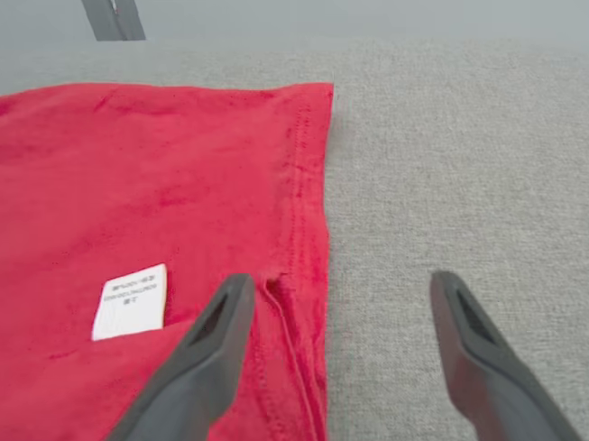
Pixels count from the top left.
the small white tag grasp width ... 28 mm
